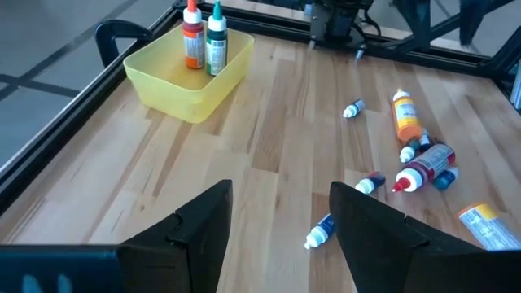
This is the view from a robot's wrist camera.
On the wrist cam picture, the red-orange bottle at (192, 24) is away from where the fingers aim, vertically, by 0.100 metres up.
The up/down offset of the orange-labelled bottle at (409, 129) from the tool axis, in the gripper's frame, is 0.055 metres down.
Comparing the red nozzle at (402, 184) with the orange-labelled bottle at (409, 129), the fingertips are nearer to the red nozzle.
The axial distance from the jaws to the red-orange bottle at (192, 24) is 0.367 metres.
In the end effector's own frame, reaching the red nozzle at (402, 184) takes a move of 0.169 metres right, 0.102 metres down and 0.204 metres forward.
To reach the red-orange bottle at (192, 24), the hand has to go left.
